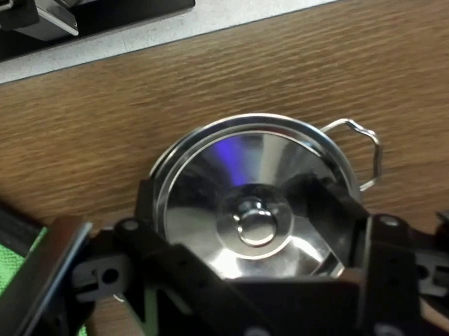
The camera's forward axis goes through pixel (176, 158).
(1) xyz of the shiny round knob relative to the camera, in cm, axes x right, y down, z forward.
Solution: (3.6, 2.9, 16.4)
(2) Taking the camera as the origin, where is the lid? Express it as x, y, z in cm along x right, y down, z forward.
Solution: (2.5, 0.7, 16.7)
